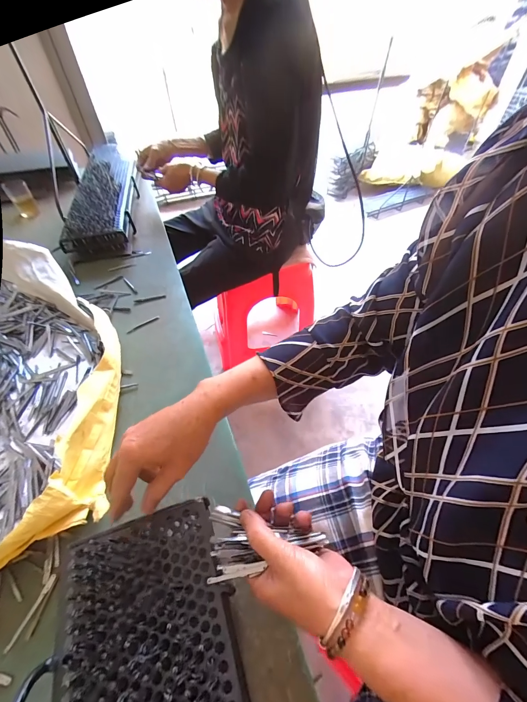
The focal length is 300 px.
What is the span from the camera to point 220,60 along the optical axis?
2.236 ft

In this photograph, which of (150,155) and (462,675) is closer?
(462,675)

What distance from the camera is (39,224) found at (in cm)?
94.0

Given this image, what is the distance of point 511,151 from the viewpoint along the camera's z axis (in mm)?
185

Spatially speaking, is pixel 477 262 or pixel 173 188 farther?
pixel 173 188

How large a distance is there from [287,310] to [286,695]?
133.1 centimetres

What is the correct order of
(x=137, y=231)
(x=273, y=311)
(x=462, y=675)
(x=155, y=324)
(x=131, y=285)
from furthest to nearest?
(x=273, y=311), (x=137, y=231), (x=131, y=285), (x=155, y=324), (x=462, y=675)

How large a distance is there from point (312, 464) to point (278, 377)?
0.702 feet

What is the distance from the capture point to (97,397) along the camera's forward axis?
1.429 feet

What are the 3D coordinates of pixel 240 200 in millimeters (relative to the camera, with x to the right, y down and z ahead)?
(-73, -469, 927)

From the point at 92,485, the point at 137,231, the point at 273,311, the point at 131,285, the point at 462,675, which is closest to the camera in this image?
the point at 462,675

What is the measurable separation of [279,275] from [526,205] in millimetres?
753

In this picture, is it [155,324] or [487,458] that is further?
[155,324]

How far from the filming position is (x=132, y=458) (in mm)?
261

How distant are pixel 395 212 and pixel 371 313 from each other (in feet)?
7.713

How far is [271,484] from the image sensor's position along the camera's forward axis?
17.73 inches

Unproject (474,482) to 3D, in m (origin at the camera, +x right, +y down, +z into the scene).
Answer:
(0.147, 0.091, 0.207)

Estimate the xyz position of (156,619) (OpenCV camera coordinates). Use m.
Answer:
(-0.095, 0.237, 0.263)

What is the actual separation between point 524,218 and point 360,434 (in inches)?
38.29

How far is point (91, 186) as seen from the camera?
836 mm

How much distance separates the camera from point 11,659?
298mm

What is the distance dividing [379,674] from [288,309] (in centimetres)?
137.1

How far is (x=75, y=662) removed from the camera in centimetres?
24.9
